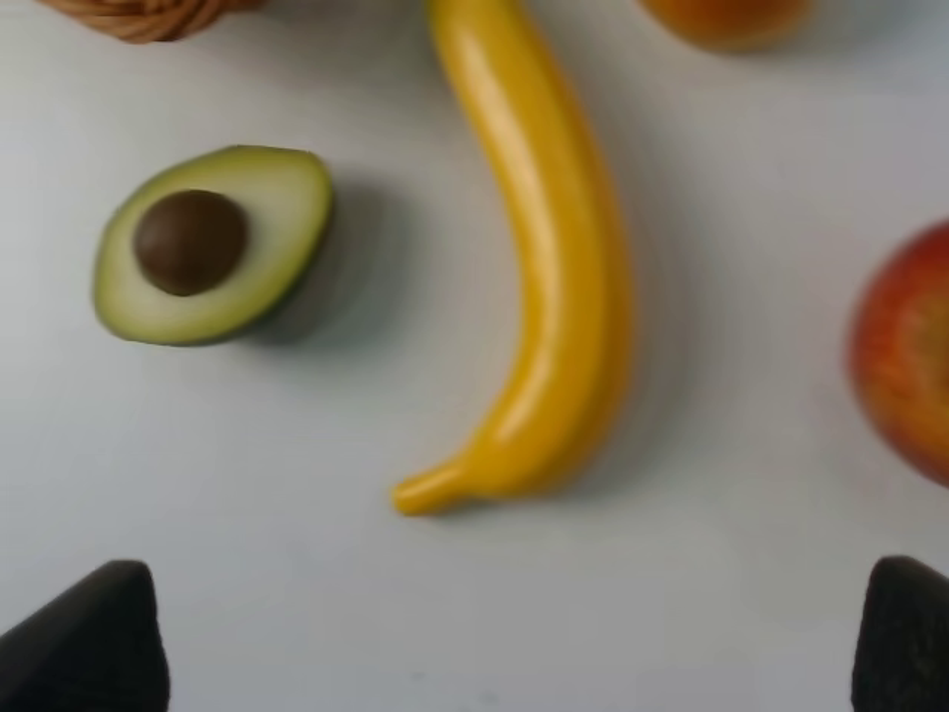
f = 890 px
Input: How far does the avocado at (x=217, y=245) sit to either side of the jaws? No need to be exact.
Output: left by 9 centimetres
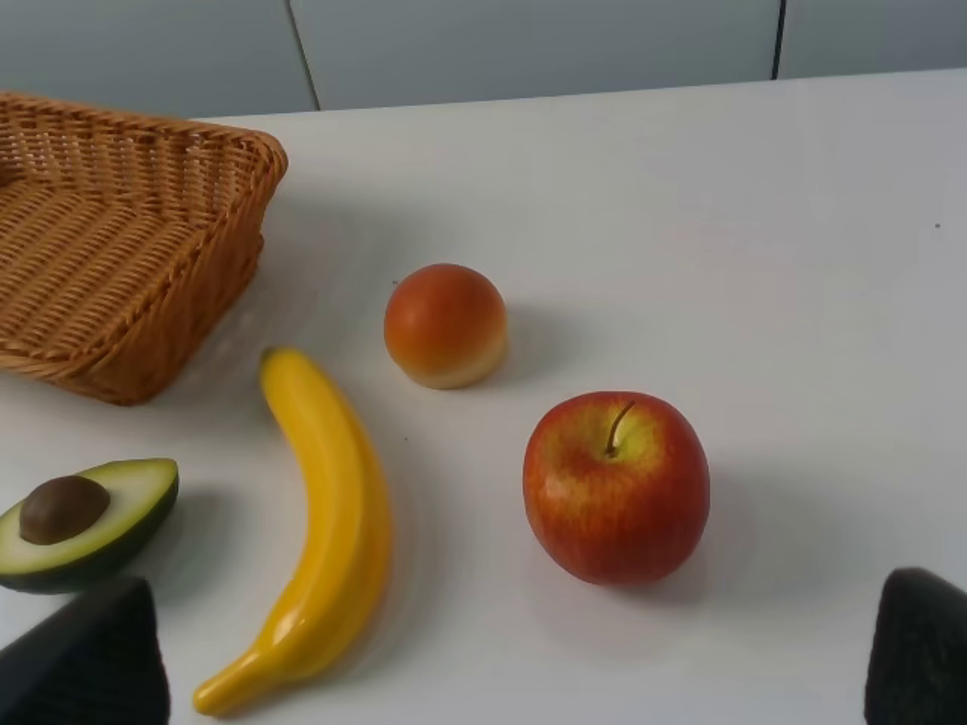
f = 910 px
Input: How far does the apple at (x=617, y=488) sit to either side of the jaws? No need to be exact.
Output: right by 5 centimetres
